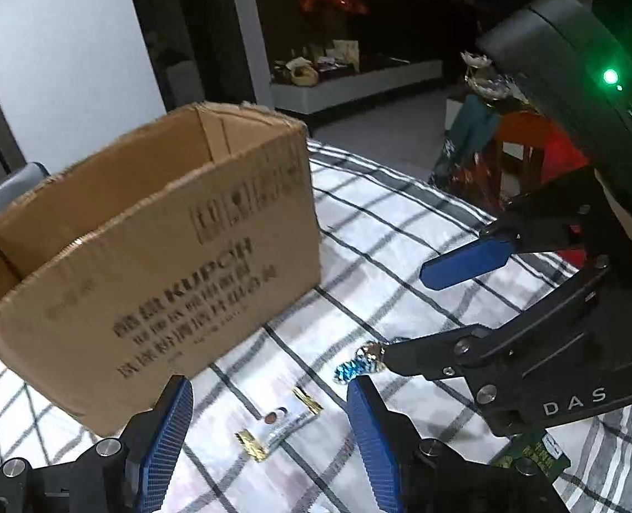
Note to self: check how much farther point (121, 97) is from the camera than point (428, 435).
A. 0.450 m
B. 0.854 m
B. 0.854 m
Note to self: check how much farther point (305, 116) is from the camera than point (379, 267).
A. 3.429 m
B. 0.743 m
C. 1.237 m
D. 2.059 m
D. 2.059 m
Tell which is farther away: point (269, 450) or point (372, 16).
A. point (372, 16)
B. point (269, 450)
A. point (372, 16)
